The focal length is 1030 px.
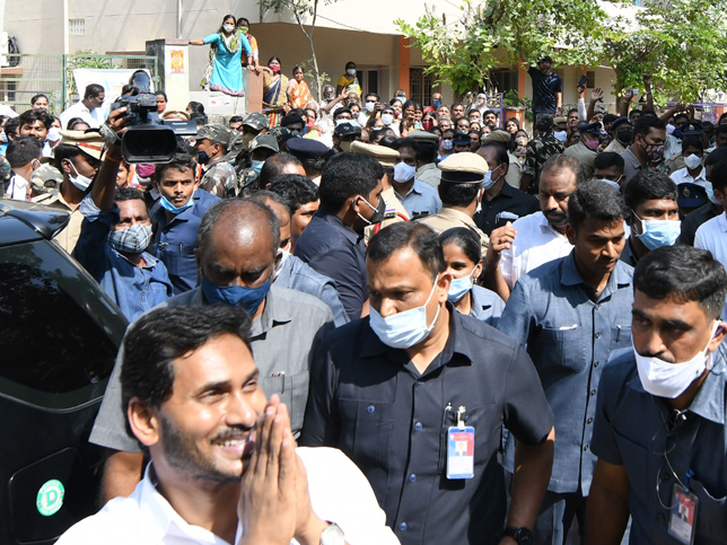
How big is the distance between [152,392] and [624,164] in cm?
682

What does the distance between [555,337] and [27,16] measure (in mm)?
22606

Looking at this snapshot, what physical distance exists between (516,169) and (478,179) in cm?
339

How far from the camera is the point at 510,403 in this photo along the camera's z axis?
3.17 meters

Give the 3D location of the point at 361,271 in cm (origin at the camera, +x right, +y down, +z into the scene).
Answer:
(-1, -1, 493)

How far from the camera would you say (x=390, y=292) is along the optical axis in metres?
3.04

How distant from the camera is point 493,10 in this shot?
22.4 meters

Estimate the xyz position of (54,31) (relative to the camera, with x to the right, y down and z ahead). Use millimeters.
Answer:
(-7122, -5590, 23249)

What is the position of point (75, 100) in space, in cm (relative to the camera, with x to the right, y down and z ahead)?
(-412, -246, 1444)

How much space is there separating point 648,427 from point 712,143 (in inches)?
458

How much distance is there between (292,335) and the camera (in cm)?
332

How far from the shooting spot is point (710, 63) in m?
24.5

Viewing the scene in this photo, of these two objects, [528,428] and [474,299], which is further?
[474,299]

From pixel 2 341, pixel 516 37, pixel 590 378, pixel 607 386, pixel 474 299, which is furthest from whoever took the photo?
pixel 516 37

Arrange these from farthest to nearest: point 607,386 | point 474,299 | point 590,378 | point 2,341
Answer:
point 474,299, point 590,378, point 607,386, point 2,341

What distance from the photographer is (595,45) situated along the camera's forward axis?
22.4 meters

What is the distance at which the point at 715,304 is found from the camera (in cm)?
295

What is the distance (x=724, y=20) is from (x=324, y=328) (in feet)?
92.6

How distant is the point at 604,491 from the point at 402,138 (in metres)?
5.52

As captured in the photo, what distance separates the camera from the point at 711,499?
9.26 feet

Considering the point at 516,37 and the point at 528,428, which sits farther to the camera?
the point at 516,37

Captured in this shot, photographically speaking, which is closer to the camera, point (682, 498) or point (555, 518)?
point (682, 498)

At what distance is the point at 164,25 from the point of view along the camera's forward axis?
21.9 m
